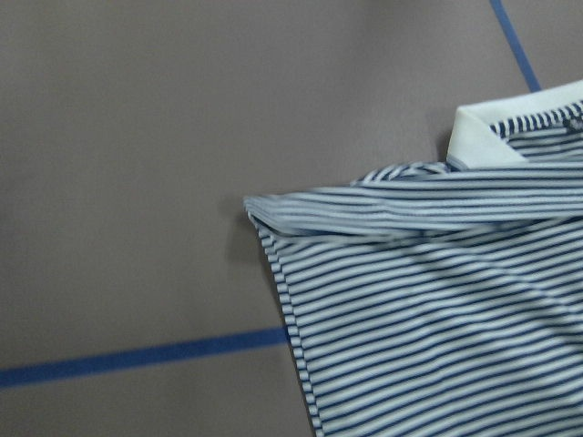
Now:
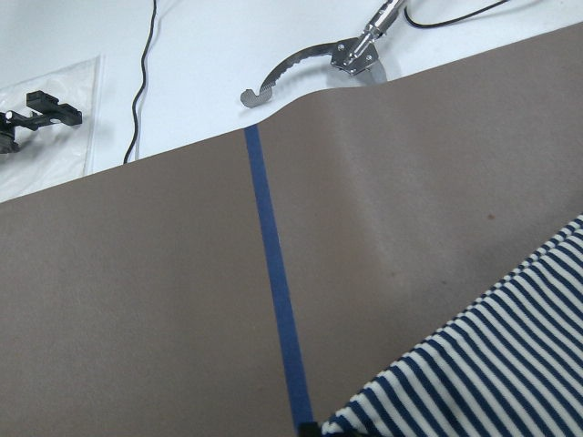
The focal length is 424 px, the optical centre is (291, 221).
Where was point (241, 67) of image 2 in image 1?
out of view
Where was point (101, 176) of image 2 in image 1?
out of view
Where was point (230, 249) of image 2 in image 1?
out of view
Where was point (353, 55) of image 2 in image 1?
out of view
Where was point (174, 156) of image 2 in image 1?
out of view
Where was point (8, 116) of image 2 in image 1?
out of view
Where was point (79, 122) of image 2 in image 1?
out of view
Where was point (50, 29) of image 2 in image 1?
out of view
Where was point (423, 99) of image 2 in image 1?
out of view
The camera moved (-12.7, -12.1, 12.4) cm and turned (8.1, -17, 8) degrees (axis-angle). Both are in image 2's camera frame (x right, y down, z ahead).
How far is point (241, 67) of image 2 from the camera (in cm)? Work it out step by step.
In image 1: out of view, so can't triangulate
Depth ~ 49.0 cm
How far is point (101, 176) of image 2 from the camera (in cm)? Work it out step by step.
In image 1: out of view, so can't triangulate
Depth ~ 31.3 cm
